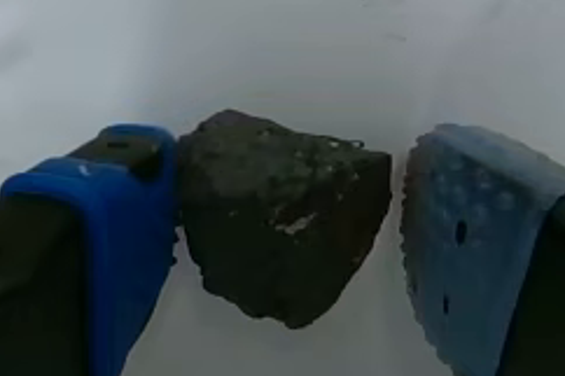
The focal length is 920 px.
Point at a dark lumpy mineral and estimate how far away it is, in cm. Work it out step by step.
Location: (283, 206)
Edges: (178, 197), (370, 247)
Size in pixels = √((370 − 178)² + (247 − 197)²) = 198 px
Real size ≈ 2.7 cm
Distance = focal length × real size ÷ size in pixels = 920 × 2.7 ÷ 198 = 12.5 cm
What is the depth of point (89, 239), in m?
0.11
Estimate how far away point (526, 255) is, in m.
0.10
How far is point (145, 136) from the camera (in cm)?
11.9
